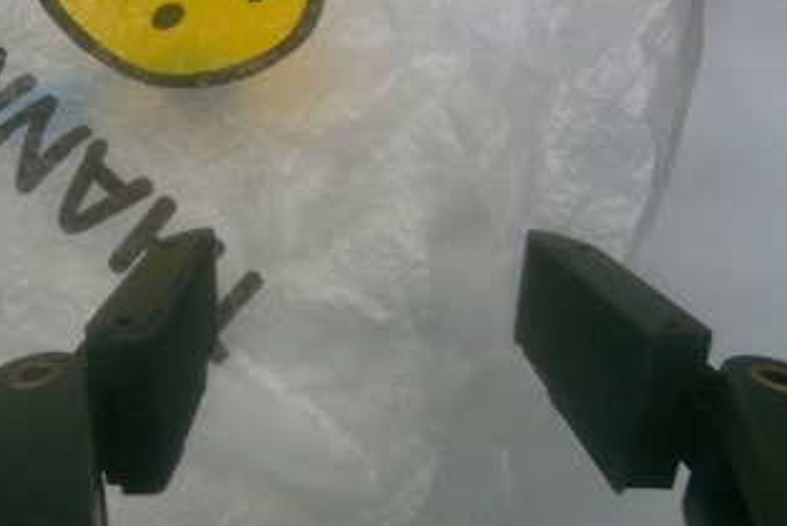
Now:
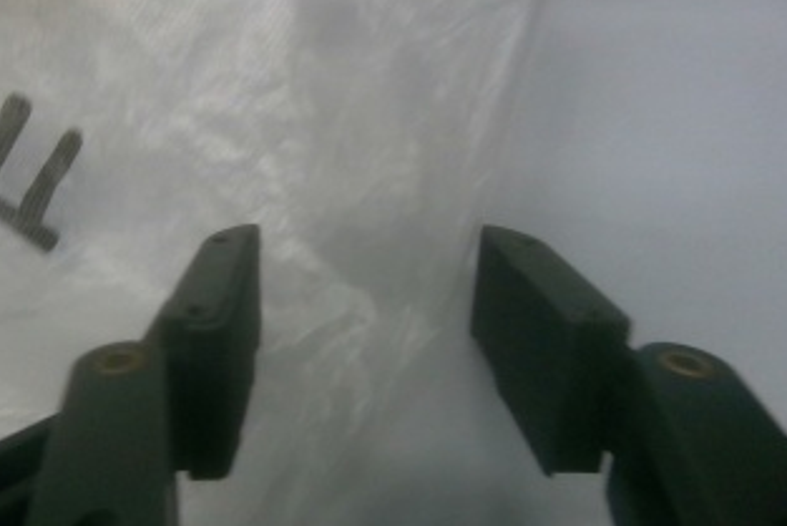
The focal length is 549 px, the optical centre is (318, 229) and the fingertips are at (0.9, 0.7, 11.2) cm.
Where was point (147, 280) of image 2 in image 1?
[289, 388]
